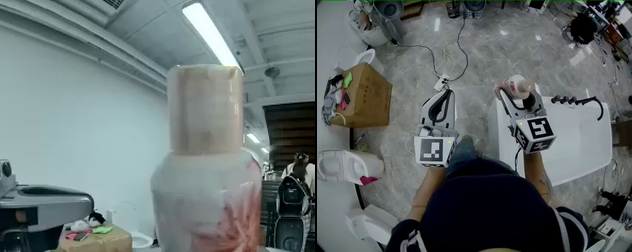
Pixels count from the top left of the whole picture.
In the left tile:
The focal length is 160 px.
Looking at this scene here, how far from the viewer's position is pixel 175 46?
2254 mm

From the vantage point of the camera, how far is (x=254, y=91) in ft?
8.820

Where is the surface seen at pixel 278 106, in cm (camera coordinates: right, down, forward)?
(236.7, -53.6, 271.5)

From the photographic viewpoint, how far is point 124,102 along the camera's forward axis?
8.482 feet

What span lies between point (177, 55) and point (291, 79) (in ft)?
6.212

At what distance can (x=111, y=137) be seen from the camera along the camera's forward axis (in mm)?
2377

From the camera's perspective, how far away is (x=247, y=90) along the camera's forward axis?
276.6cm

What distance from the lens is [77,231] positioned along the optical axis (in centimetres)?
128.5

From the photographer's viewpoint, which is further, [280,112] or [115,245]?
[280,112]

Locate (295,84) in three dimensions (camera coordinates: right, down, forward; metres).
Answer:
(2.270, -0.876, 2.170)

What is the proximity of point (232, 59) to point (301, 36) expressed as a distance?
92.6 centimetres

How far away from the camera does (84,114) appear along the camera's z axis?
7.223 feet

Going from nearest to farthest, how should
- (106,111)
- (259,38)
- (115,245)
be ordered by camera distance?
(115,245) → (259,38) → (106,111)

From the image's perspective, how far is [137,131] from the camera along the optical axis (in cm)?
264.9

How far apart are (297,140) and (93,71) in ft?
13.578

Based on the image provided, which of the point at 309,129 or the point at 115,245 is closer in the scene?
the point at 115,245

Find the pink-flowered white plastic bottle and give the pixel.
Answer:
(207,200)

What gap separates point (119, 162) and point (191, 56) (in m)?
1.849
